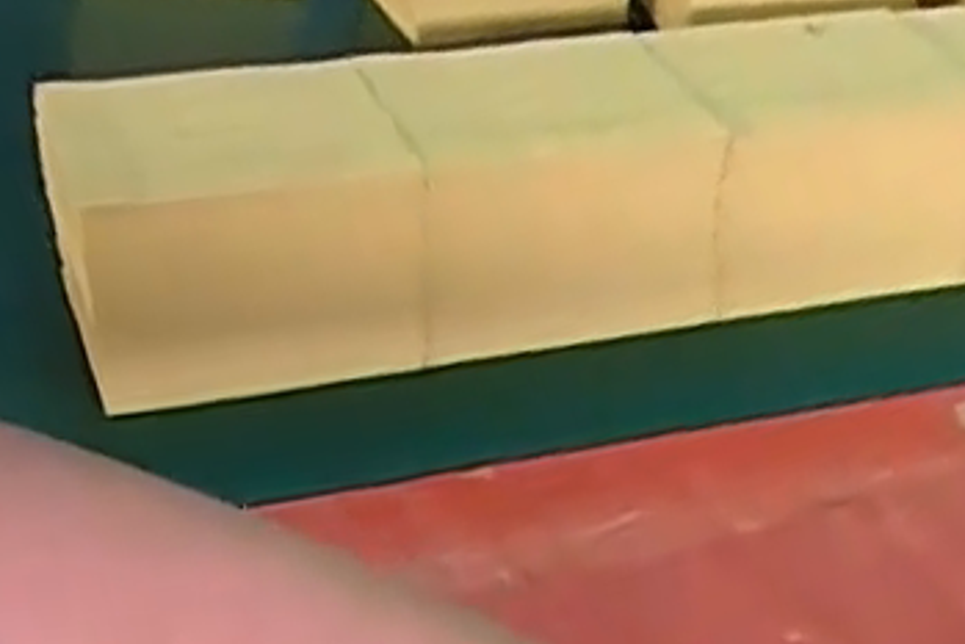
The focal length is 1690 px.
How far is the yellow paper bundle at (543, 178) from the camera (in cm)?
88.1
